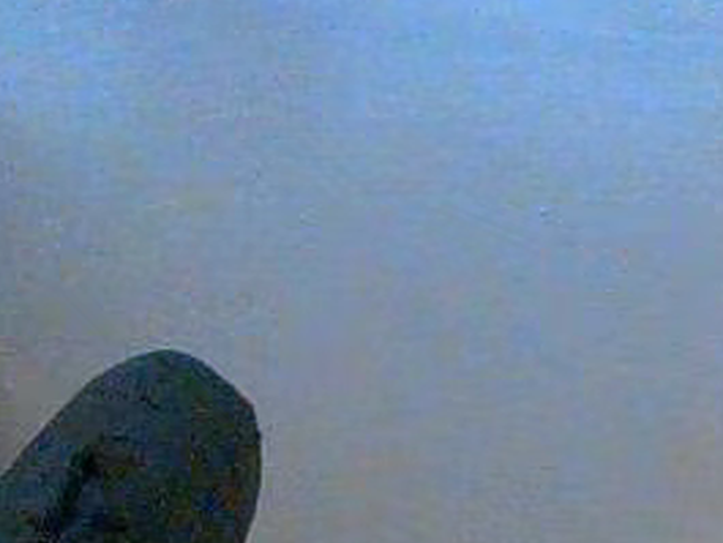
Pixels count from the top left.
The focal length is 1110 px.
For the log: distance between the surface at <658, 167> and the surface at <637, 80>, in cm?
2.6 cm
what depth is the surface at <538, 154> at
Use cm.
30.4 cm
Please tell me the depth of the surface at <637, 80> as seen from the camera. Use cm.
26.9 cm
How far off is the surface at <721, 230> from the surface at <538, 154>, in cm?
5.5 cm
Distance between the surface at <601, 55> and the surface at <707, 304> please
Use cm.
8.1 cm
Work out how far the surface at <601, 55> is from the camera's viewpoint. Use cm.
27.0 cm
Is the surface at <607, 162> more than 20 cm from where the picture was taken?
yes
